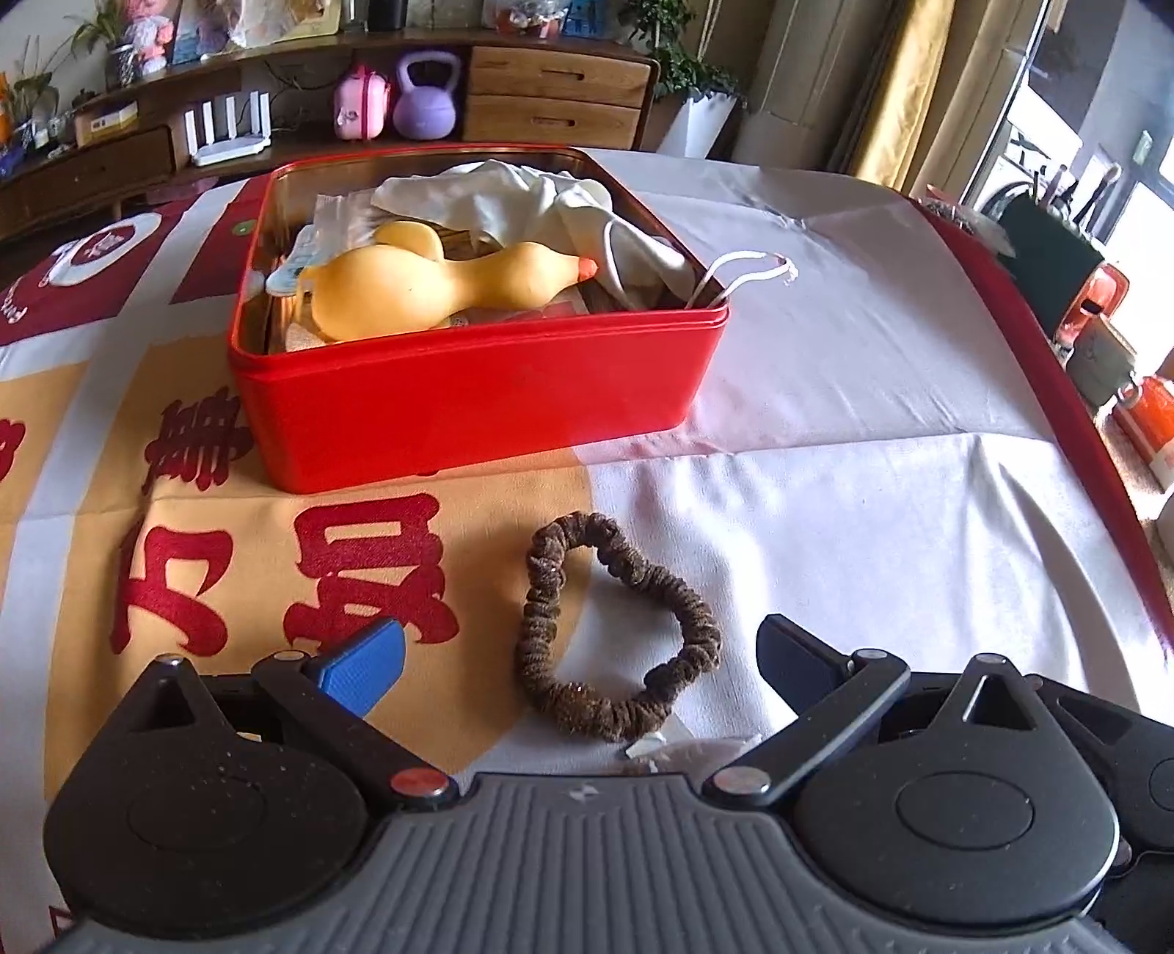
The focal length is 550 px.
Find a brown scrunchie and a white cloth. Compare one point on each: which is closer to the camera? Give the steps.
Brown scrunchie: at (577, 707), depth: about 14.0 cm
White cloth: at (495, 200), depth: about 21.2 cm
Compare the depths: 14.0 < 21.2
Closer to the camera: brown scrunchie
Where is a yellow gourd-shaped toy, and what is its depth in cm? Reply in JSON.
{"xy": [393, 286], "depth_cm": 17.8}
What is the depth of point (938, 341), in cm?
34.4
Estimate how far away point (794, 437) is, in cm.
24.2
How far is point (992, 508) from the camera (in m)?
0.237
